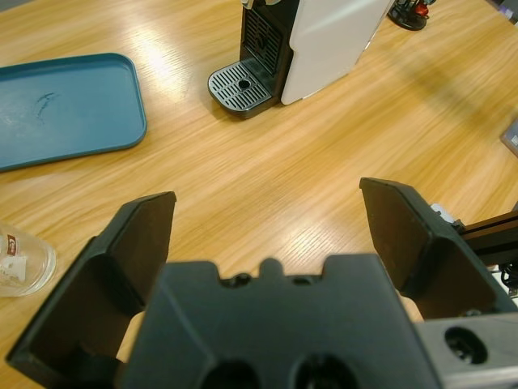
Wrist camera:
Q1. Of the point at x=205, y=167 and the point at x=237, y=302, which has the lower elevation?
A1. the point at x=205, y=167

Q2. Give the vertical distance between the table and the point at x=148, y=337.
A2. 25.5 centimeters

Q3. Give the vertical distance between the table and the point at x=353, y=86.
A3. 0.0 centimeters

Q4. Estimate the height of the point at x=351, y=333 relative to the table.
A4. 26.3 centimeters

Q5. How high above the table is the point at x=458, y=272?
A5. 24.9 centimeters

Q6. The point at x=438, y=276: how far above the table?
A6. 24.1 centimeters

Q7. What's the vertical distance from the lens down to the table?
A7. 30.8 centimeters

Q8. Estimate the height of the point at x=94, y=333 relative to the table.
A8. 22.3 centimeters

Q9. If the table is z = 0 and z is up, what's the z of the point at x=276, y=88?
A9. 3.9 centimeters

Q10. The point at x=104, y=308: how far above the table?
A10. 22.0 centimeters

